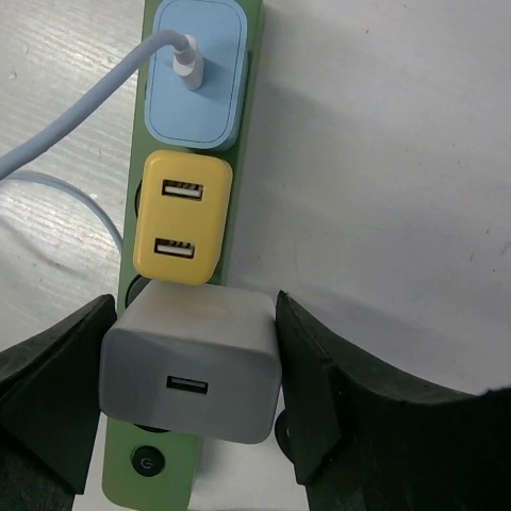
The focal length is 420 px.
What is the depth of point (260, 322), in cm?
13.1
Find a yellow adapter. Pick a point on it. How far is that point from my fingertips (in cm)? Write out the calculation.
Where the fingertips would meet: pixel (193, 305), depth ≈ 14.9 cm
Yellow adapter: pixel (184, 186), depth ≈ 12.7 cm
Forward = object depth - fingertip depth = 12.7 - 14.9 = -2.2 cm
Right of the fingertips ≈ -0.2 cm
Down from the fingertips ≈ -3.9 cm
Total distance = √(forward² + right² + down²) = √((-2.2)² + (-0.2)² + (-3.9)²) = 4.5 cm
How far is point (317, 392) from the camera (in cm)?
8.3
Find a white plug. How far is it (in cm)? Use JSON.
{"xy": [190, 63], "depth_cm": 10.6}
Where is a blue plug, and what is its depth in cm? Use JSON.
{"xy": [198, 119], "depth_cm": 12.3}
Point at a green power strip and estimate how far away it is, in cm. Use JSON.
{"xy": [165, 492], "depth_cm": 20.4}
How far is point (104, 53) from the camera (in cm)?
19.5
